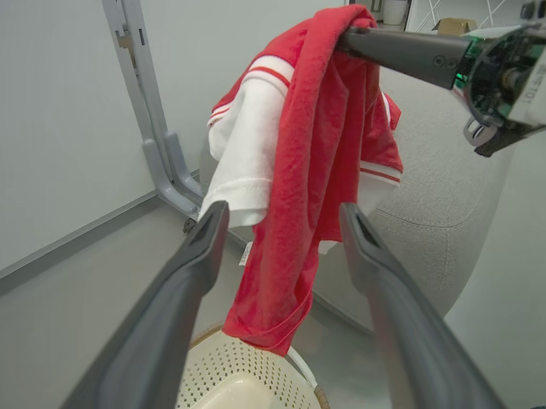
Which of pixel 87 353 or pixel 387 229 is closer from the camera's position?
pixel 387 229

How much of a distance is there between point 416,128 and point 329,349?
488 mm

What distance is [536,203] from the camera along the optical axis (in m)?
0.94

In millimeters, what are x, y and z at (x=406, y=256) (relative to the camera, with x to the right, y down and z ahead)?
(194, 75, 395)

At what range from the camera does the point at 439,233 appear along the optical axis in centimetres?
38.1

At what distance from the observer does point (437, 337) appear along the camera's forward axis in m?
0.06

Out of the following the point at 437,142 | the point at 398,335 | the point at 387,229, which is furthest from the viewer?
the point at 437,142

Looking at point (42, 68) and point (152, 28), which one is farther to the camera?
point (152, 28)

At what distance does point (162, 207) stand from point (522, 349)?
1.04 m

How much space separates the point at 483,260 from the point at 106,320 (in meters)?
0.98

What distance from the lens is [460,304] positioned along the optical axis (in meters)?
0.64

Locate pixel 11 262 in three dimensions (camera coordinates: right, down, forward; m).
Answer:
(-0.636, 0.141, 0.647)

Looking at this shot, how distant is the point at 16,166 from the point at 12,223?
139 millimetres

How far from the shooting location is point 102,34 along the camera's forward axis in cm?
62.6

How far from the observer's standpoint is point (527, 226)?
0.85 meters

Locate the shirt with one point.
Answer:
[309,142]

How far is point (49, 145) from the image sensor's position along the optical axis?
0.63 m

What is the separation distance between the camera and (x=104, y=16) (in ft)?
2.02
